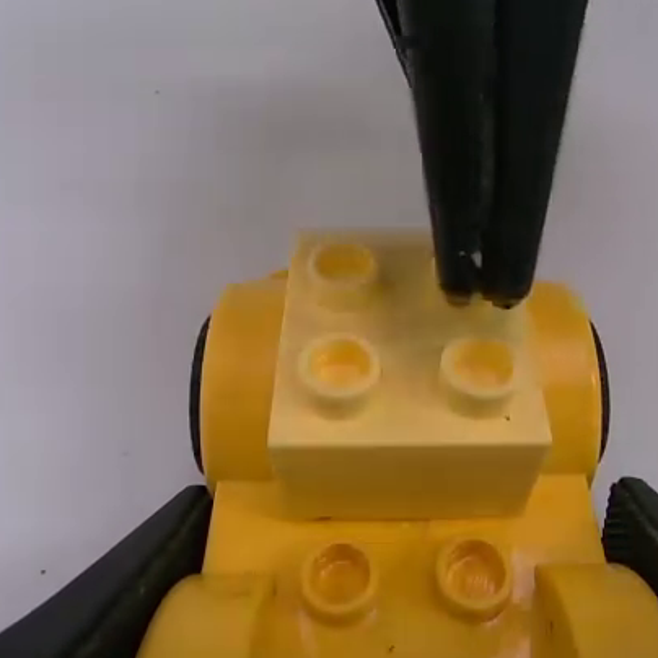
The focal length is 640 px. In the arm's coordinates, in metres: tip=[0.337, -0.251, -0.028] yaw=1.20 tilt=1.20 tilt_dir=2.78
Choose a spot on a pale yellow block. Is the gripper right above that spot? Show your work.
Pale yellow block: at (406, 455)
Where the gripper would land: (413, 520)
Error right in the image ≈ 0.000 m
Error up in the image ≈ -0.005 m (as if seen from straight overhead; perspective puts the point's pixel above the landing spot)
Image right, in the arm's axes = (cos(yaw), sin(yaw)) = (cos(1.20), sin(1.20)) = (0.362, 0.932)
Image up, in the arm's axes = (-sin(yaw), cos(yaw)) = (-0.932, 0.362)
Move = error right * image right + error up * image up = 0.000 * (0.362, 0.932) + (-0.005) * (-0.932, 0.362) = (0.005, -0.002) m
Goal = tip + move = (0.337, -0.251) + (0.005, -0.002) = (0.342, -0.253) m
Distance to move = sqrt(0.005^2 + (-0.002)^2) = 0.005 m
Lined up (within 0.02 m)? 0.005 < 0.02, so yes
